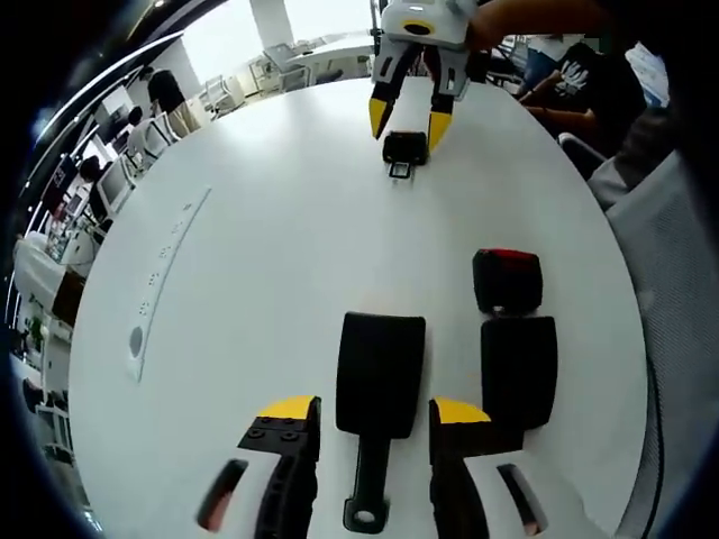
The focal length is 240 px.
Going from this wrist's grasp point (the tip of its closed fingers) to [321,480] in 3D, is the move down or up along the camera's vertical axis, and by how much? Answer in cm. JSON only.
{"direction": "down", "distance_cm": 7.1}

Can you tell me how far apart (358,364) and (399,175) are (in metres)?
0.191

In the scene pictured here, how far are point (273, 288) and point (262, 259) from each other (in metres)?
0.034

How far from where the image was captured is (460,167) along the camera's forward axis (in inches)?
9.07

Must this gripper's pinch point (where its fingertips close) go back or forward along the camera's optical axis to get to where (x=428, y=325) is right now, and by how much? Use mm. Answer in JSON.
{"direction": "forward", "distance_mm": 45}

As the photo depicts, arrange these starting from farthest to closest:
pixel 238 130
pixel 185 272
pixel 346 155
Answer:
pixel 238 130 > pixel 346 155 > pixel 185 272

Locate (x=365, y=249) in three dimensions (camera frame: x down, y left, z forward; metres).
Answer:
(-0.030, 0.004, 0.192)

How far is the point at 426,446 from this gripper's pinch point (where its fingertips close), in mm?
55

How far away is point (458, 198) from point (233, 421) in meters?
0.278

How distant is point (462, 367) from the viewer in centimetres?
14.5

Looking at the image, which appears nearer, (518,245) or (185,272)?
(518,245)

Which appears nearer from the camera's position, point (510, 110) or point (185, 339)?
point (185, 339)

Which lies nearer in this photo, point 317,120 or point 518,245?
point 518,245

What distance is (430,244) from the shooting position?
0.189 metres

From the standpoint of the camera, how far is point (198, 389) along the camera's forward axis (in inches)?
5.92

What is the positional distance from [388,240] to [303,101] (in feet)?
1.453

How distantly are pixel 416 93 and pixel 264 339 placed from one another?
0.490 m

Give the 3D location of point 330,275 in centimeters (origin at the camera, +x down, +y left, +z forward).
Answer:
(-0.9, 3.1, 18.5)

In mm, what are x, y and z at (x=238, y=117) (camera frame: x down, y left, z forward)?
(-433, 337, 424)

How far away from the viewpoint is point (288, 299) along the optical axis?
7.05 inches

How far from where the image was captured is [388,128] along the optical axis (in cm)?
28.2

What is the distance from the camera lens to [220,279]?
19.6 cm

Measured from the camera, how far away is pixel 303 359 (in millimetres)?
157

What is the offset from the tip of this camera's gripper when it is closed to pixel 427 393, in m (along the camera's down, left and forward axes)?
(0.011, -0.033, 0.024)

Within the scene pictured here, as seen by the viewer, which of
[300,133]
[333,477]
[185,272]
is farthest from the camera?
[300,133]

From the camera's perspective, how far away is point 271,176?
256 mm

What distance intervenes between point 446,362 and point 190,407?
214 millimetres
